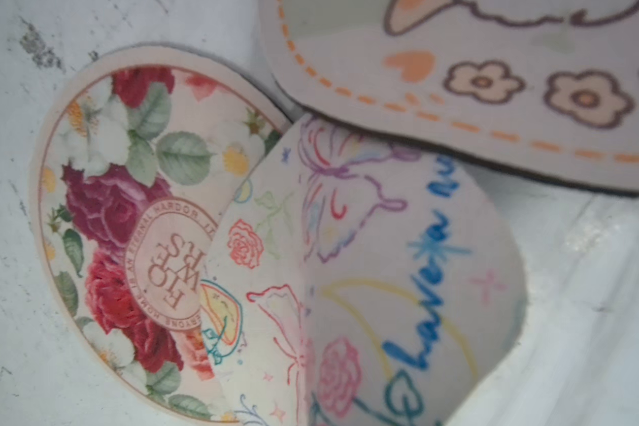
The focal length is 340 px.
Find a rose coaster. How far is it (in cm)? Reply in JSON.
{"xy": [157, 133], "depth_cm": 15.3}
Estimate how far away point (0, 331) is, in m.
0.230
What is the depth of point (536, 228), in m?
0.120
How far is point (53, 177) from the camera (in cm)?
17.7
